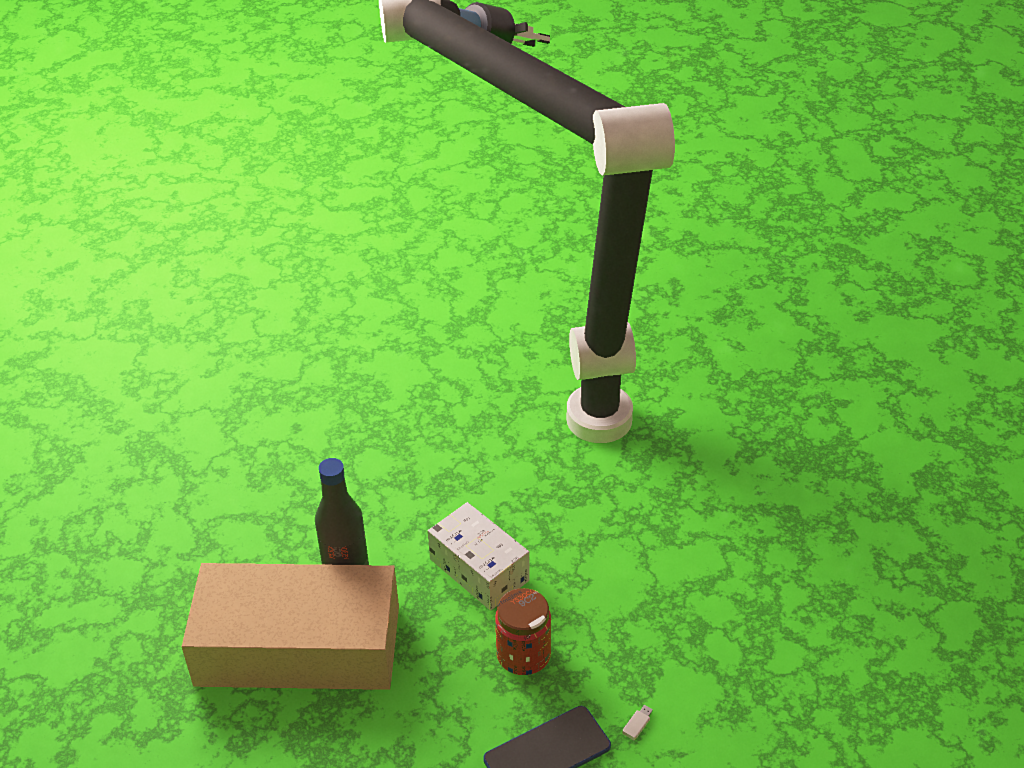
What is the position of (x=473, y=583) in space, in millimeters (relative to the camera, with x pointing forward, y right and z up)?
(1836, -50, -258)

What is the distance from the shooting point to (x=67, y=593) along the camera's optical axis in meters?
1.869

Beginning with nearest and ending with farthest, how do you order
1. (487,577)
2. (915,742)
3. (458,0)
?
(915,742) → (487,577) → (458,0)

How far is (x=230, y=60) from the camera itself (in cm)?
281.5

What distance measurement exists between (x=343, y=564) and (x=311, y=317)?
0.581 m

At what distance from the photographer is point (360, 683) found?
174.7 centimetres

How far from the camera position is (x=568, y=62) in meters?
2.793

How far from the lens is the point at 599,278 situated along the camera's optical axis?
1.812 metres

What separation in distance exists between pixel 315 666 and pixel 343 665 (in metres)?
0.035

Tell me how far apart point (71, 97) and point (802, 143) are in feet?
4.549

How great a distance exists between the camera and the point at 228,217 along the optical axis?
8.032 ft

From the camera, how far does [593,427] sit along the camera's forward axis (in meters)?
2.029

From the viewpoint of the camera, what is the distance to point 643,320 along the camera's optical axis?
7.358ft

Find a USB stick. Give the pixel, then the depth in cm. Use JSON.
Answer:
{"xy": [637, 722], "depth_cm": 170.9}

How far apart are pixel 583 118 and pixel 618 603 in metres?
0.629

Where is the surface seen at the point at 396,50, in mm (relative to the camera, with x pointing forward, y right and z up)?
(2834, -231, 666)

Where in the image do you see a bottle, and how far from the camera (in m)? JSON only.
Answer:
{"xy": [339, 519], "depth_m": 1.746}

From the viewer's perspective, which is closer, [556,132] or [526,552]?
[526,552]

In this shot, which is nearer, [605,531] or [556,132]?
[605,531]
